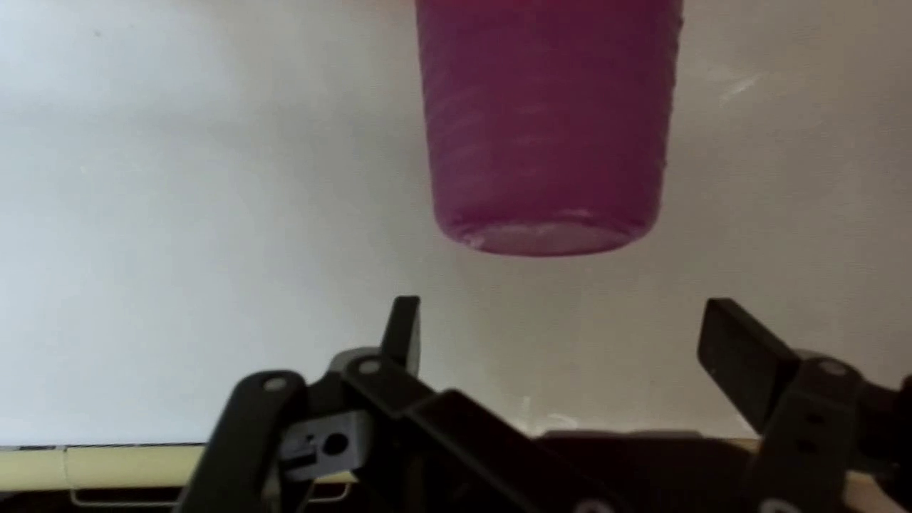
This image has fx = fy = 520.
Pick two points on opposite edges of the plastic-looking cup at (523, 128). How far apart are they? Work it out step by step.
True size ≈ 5.9 cm
Opposite edges: (426, 128), (668, 128)
Size in the image = 668 − 426 = 242 px
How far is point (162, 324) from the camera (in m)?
0.202
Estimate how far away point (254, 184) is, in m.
0.204
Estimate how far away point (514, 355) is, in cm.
21.9
